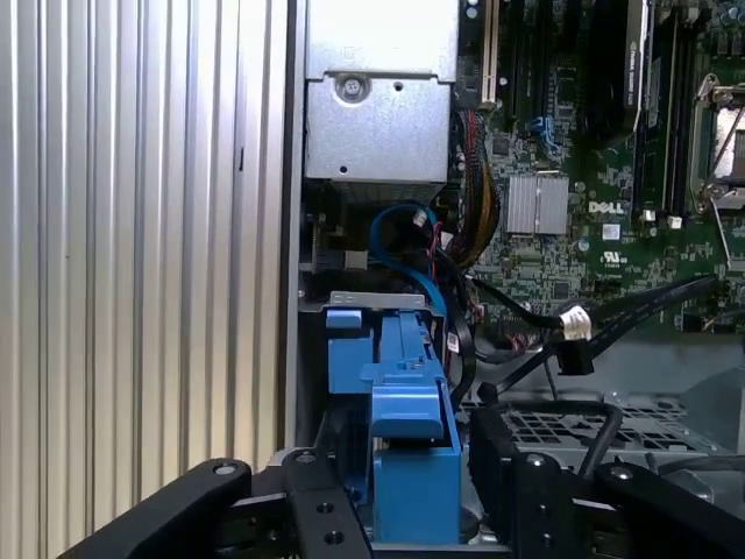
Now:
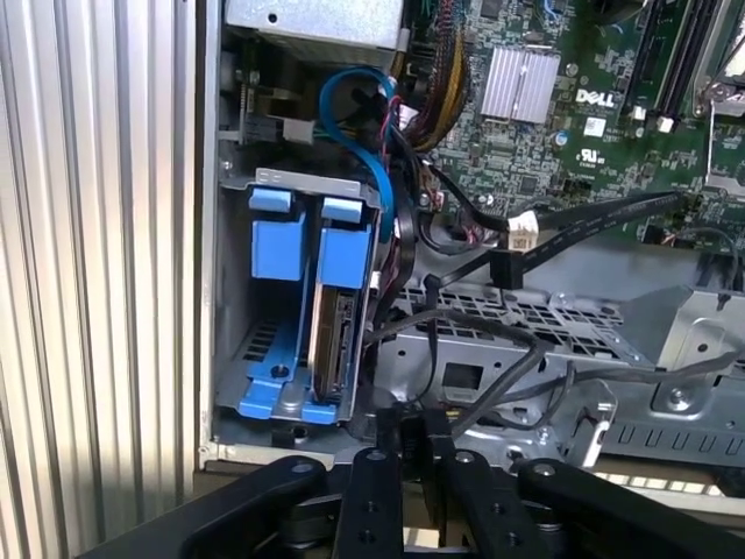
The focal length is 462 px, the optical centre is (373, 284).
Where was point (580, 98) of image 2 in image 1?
[592, 209]
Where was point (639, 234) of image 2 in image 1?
[677, 324]
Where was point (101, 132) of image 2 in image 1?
[165, 283]
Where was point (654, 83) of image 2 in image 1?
[656, 189]
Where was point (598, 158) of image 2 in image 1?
[621, 259]
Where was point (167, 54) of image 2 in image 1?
[225, 212]
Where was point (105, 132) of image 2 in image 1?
[169, 283]
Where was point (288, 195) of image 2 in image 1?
[359, 313]
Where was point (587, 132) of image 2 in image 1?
[605, 237]
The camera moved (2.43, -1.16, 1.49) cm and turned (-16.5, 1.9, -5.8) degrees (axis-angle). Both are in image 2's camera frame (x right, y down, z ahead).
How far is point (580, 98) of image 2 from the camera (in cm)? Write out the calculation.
Same point in image 1: (592, 209)
Lens distortion: small
With the camera's turn undone = (592, 209) rotated by (16.5, -1.9, 5.8) degrees = (605, 89)
Shift in x = 605 − 580 = 25 px
Pixels from centre = 605 − 373 = 232 px
Depth = (focal length × move right − pixels from centre × move ahead) / shift = (462 × 2.43 − 232 × 1.49) / 25 = (1122.66 − 345.68) / 25 = 776.98 / 25 = 31.1 cm
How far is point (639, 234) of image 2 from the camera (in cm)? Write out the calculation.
Same point in image 1: (677, 324)
Lens distortion: small
With the camera's turn undone = (677, 324) rotated by (16.5, -1.9, 5.8) degrees = (659, 220)
Shift in x = 659 − 639 = 20 px
Pixels from centre = 659 − 373 = 286 px
Depth = (focal length × move right − pixels from centre × move ahead) / shift = (462 × 2.43 − 286 × 1.49) / 20 = (1122.66 − 426.14) / 20 = 696.52 / 20 = 34.8 cm
